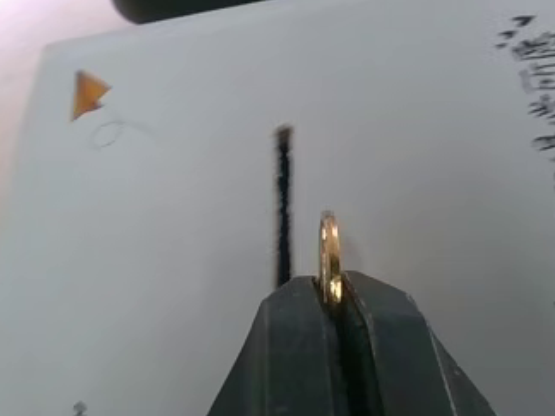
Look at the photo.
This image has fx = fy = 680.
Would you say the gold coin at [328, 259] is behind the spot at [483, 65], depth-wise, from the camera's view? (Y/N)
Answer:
N
